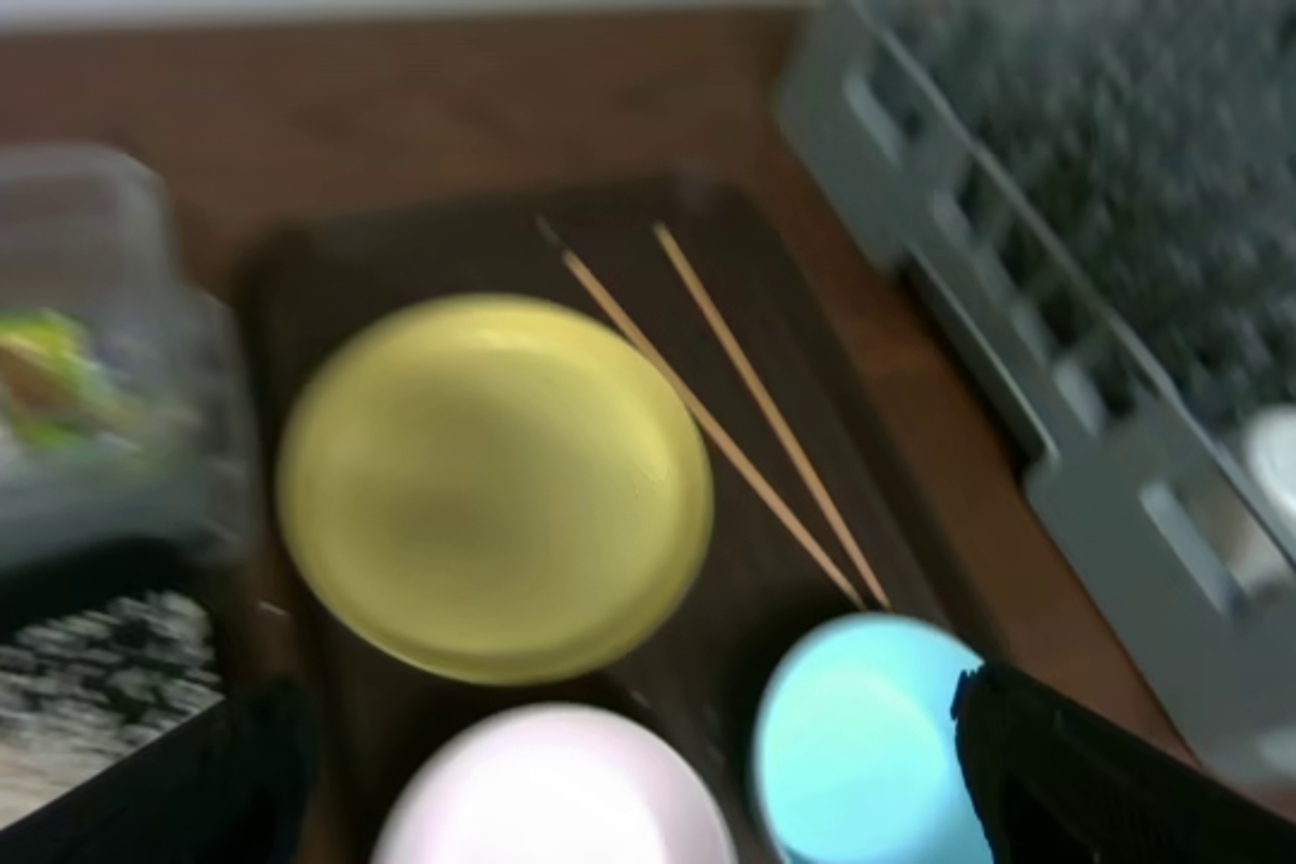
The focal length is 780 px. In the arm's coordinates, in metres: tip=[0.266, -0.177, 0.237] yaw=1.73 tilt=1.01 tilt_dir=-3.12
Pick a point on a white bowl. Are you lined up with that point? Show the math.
White bowl: at (555, 788)
Going straight down, the gripper lands at: (497, 830)
Gap right in the picture ≈ 0.021 m
Gap up in the picture ≈ 0.015 m
Picture right, in the arm's axes = (cos(yaw), sin(yaw)) = (cos(1.73), sin(1.73)) = (-0.159, 0.987)
Picture up, in the arm's axes = (-sin(yaw), cos(yaw)) = (-0.987, -0.159)
Move = gap right · picture right + gap up · picture up = 0.021 · (-0.159, 0.987) + 0.015 · (-0.987, -0.159) = (-0.018, 0.018) m
New position = tip + move = (0.266, -0.177) + (-0.018, 0.018) = (0.248, -0.159) m
Distance to move = √((-0.018)² + 0.018²) = 0.025 m
Lined up (within 0.02 m)? 0.025 ≥ 0.02, so no
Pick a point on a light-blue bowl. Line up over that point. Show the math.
Light-blue bowl: at (862, 802)
Going straight down, the gripper lands at: (497, 830)
Gap right in the picture ≈ 0.150 m
Gap up in the picture ≈ 0.014 m
Picture right, in the arm's axes = (cos(yaw), sin(yaw)) = (cos(1.73), sin(1.73)) = (-0.159, 0.987)
Picture up, in the arm's axes = (-sin(yaw), cos(yaw)) = (-0.987, -0.159)
Move = gap right · picture right + gap up · picture up = 0.150 · (-0.159, 0.987) + 0.014 · (-0.987, -0.159) = (-0.038, 0.146) m
New position = tip + move = (0.266, -0.177) + (-0.038, 0.146) = (0.228, -0.031) m
Distance to move = √((-0.038)² + 0.146²) = 0.151 m
Lined up already (within 0.02 m)? 0.151 ≥ 0.02, so no
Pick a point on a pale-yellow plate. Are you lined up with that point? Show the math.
Pale-yellow plate: at (495, 476)
Going straight down, the gripper lands at: (497, 830)
Gap right in the picture ≈ -0.014 m
Gap up in the picture ≈ 0.148 m
Picture right, in the arm's axes = (cos(yaw), sin(yaw)) = (cos(1.73), sin(1.73)) = (-0.159, 0.987)
Picture up, in the arm's axes = (-sin(yaw), cos(yaw)) = (-0.987, -0.159)
Move = gap right · picture right + gap up · picture up = -0.014 · (-0.159, 0.987) + 0.148 · (-0.987, -0.159) = (-0.144, -0.037) m
New position = tip + move = (0.266, -0.177) + (-0.144, -0.037) = (0.122, -0.214) m
Distance to move = √((-0.144)² + (-0.037)²) = 0.149 m
Lined up (within 0.02 m)? 0.149 ≥ 0.02, so no
